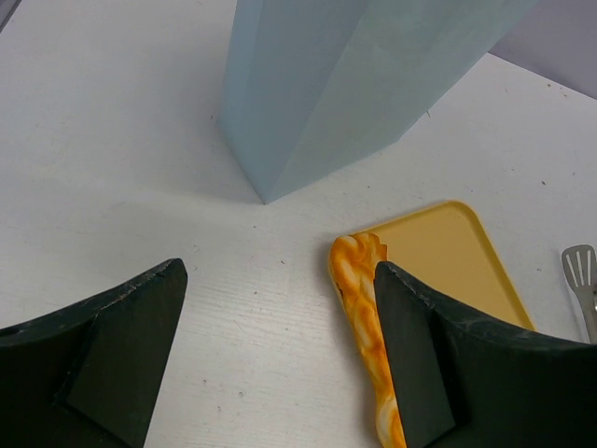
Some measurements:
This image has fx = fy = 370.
Q1. How far does point (577,78) lie from the point of view of this shot (cm)? No need to be exact.
A1. 63cm.

Q2. Which has the larger depth value, point (566,45) or point (207,228)?
A2. Point (566,45).

Q3. Is it point (311,366) or point (528,301) that's farther from the camera?
A3. Point (528,301).

Q4. distance from camera to point (366,171) (cm)? No need to be exact.
A4. 45cm.

Q5. From the camera, how far is point (520,209) (cm)? No need to be exact.
A5. 51cm.

Q6. Determine the distance from point (207,228) to point (311,366). [cm] No need to be exact.
A6. 17cm.

Q7. Using depth, how far is point (566,45) from point (528,301) (cm)? No need to be exact.
A7. 43cm.

